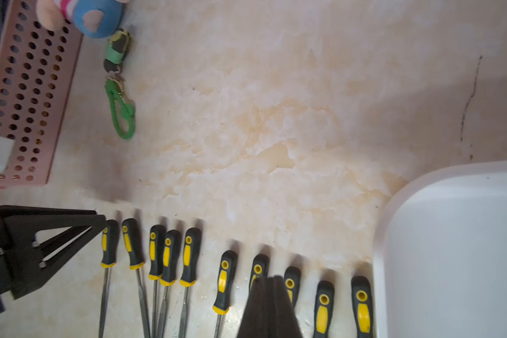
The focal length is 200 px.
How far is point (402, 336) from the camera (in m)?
0.166
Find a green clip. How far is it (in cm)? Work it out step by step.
Location: (114, 92)
Edges: (115, 80), (128, 138)
Size in pixels = √((128 - 115)² + (138 - 80)²) = 59 px
Actual size ≈ 9.0 cm
Depth = focal length × actual size / size in pixels = 200 × 9.0 / 59 = 30.5 cm
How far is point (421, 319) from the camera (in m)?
0.162
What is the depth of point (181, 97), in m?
0.271
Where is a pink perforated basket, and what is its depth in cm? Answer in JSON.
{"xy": [34, 67], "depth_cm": 30.9}
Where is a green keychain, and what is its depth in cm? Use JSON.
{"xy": [116, 48], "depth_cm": 28.9}
